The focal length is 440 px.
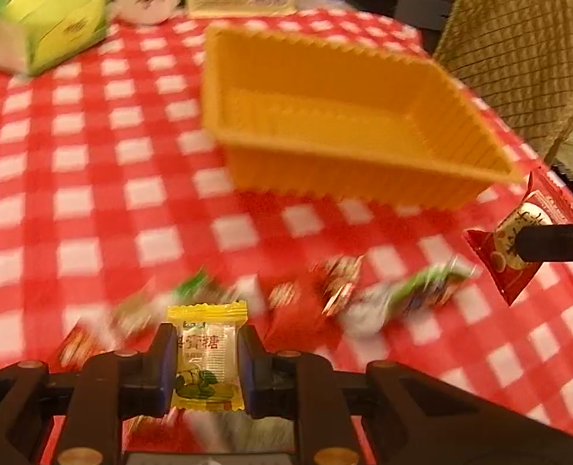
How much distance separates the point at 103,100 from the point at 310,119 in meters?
0.212

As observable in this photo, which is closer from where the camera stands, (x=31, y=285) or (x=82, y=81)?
(x=31, y=285)

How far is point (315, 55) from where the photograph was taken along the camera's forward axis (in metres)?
0.441

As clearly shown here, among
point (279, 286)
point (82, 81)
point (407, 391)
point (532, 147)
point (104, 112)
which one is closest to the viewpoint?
point (407, 391)

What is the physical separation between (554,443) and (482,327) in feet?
0.874

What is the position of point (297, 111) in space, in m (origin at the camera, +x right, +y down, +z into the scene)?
(0.014, -0.125, 0.444)

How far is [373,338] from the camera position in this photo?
0.910 feet

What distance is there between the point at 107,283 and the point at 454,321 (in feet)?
0.803

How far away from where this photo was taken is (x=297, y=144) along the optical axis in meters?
0.289

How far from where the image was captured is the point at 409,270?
0.325m

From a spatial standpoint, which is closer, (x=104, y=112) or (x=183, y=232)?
(x=183, y=232)

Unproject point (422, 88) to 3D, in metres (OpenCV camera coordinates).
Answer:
(0.163, -0.164, 0.474)

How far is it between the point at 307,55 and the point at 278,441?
376mm

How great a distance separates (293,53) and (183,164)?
18.2 cm

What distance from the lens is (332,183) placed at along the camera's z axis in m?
0.341

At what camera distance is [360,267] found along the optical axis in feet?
0.981

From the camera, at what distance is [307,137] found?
414mm

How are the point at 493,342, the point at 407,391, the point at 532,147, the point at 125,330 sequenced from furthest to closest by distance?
the point at 532,147 → the point at 493,342 → the point at 125,330 → the point at 407,391

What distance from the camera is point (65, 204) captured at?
299 millimetres

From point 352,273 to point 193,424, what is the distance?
0.478 feet

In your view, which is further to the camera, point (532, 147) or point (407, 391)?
point (532, 147)

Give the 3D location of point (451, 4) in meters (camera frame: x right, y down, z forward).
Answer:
(1.460, -1.863, 3.126)

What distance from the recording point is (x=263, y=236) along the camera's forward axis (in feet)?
1.048
